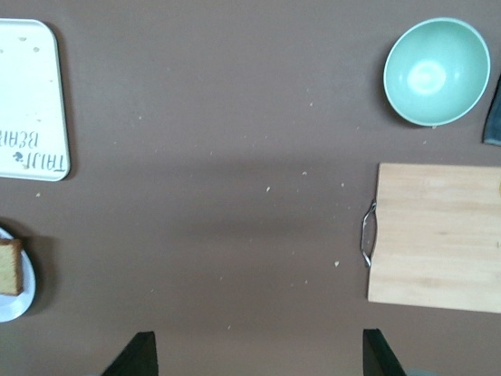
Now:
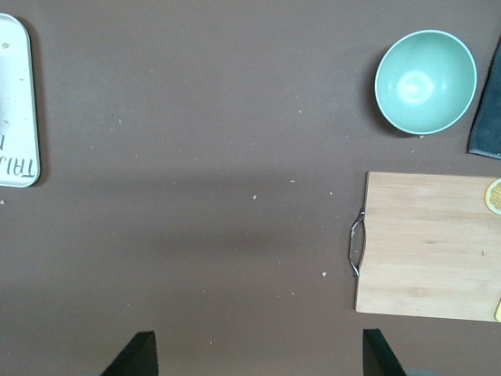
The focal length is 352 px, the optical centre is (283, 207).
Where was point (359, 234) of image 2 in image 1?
[370, 225]
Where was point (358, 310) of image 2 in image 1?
[370, 299]
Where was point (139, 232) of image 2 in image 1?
[161, 222]
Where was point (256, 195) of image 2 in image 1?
[270, 186]
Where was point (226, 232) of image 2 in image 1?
[242, 222]
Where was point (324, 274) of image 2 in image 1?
[337, 263]
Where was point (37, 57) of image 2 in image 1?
[64, 59]
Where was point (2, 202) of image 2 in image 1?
[38, 195]
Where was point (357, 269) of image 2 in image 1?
[369, 259]
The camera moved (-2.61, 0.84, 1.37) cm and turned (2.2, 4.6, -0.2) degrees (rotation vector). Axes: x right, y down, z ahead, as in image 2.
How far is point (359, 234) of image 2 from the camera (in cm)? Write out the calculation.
Same point in image 1: (370, 225)
Lens distortion: small
Corrected for the turn = (370, 225) rotated by (-2.2, -4.6, 0.2) degrees = (341, 238)
Parallax in x = 341 - 359 = -18 px
Pixels from centre = 341 - 283 = 58 px
Depth = (focal length * move right - pixels from centre * move ahead) / parallax = (352 * (-2.61) - 58 * 1.37) / (-18) = (-918.72 - 79.46) / (-18) = -998.18 / (-18) = 55.5 cm
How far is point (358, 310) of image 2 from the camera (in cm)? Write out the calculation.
Same point in image 1: (370, 299)
Lens distortion: small
Corrected for the turn = (370, 299) rotated by (-2.2, -4.6, 0.2) degrees = (341, 312)
Parallax in x = 341 - 358 = -17 px
Pixels from centre = 341 - 283 = 58 px
Depth = (focal length * move right - pixels from centre * move ahead) / parallax = (352 * (-2.61) - 58 * 1.37) / (-17) = (-918.72 - 79.46) / (-17) = -998.18 / (-17) = 58.7 cm
